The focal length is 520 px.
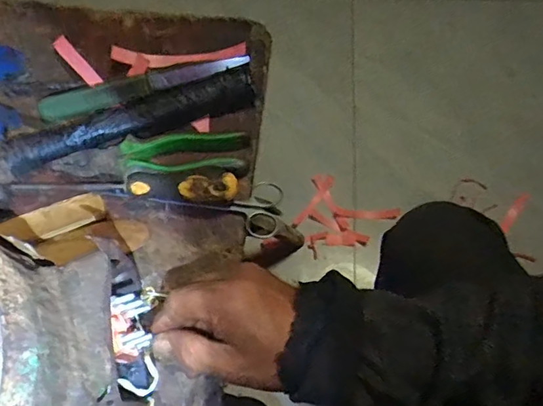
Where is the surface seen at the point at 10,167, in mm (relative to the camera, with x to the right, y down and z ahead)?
(-258, -35, 514)

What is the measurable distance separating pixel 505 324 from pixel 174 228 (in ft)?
1.022

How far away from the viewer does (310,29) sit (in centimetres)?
143.1

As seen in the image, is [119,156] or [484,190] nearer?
[119,156]

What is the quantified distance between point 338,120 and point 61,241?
82.8 cm

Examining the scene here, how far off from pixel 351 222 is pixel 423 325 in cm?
80.9

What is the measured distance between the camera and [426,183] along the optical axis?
1257 millimetres

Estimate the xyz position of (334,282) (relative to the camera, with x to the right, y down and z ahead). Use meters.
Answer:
(0.046, 0.058, 0.380)

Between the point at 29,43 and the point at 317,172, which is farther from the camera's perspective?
the point at 317,172

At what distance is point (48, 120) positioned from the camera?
0.555 meters

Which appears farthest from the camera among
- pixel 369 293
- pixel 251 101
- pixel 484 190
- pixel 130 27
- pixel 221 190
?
pixel 484 190

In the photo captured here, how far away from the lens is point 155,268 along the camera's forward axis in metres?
0.506

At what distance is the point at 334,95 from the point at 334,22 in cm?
23.0

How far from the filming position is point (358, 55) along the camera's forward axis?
4.433 feet

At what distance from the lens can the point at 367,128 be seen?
128.7 cm

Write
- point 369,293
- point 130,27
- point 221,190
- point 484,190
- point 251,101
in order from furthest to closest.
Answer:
point 484,190 > point 130,27 > point 251,101 > point 221,190 > point 369,293

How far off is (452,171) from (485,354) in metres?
0.905

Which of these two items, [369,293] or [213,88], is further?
[213,88]

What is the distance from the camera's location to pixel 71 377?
0.302 metres

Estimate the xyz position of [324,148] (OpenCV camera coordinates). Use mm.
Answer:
(123, -126, 1199)

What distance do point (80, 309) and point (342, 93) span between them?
1.101 metres

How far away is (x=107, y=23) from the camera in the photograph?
0.611 meters

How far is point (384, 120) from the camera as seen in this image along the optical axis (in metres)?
1.259
